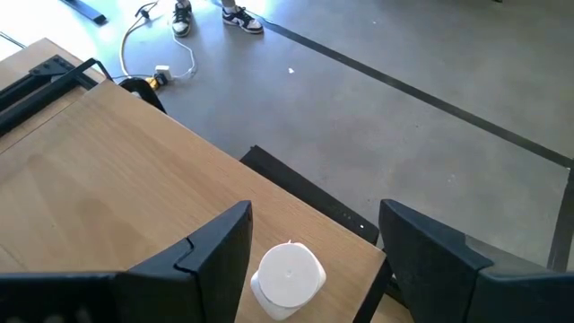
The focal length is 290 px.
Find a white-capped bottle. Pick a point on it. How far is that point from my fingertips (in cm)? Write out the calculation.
Where the fingertips would meet: pixel (321, 211), depth ≈ 10.9 cm
White-capped bottle: pixel (287, 274), depth ≈ 18.2 cm
Forward = object depth - fingertip depth = 18.2 - 10.9 = 7.3 cm
Right of the fingertips ≈ -1.4 cm
Down from the fingertips ≈ 5.2 cm
Straight-line distance = sqrt(forward^2 + right^2 + down^2) = sqrt(7.3^2 + (-1.4)^2 + 5.2^2) = 9.1 cm
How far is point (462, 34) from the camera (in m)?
1.951
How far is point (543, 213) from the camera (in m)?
1.328
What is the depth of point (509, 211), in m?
1.325
